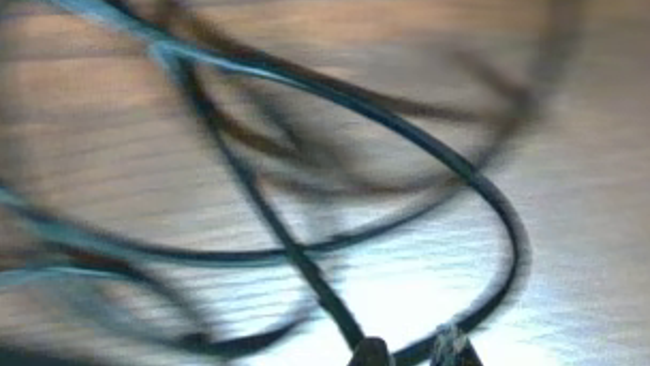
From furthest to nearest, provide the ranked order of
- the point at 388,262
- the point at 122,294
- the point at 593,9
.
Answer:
1. the point at 122,294
2. the point at 388,262
3. the point at 593,9

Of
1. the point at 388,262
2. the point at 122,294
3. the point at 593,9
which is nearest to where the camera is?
the point at 593,9

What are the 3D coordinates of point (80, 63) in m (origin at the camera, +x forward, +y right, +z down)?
(0.226, -0.076, -0.038)

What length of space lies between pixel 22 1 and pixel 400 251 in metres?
0.14

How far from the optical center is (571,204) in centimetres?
19.7

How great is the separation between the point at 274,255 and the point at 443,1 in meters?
0.09

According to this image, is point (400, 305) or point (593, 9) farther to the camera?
point (400, 305)

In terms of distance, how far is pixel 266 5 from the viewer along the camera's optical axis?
21.1 cm

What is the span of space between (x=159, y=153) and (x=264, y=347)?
0.07 m

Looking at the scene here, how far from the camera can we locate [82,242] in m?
0.23

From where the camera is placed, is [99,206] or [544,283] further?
[99,206]

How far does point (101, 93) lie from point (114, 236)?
1.80 inches

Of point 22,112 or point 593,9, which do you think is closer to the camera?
point 593,9

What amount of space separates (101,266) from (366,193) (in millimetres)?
90

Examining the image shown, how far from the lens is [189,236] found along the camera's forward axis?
0.23 meters

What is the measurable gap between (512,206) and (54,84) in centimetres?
14.8

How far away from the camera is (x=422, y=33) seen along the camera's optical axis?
201 mm

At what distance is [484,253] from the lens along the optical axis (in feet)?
0.67

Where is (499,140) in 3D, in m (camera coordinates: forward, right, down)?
(0.200, 0.051, -0.013)

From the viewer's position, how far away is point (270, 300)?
0.22 m

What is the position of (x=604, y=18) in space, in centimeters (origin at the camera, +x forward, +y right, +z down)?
(18.9, 8.0, -4.7)

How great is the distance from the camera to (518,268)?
203 mm

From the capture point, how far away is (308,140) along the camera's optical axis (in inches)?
8.37
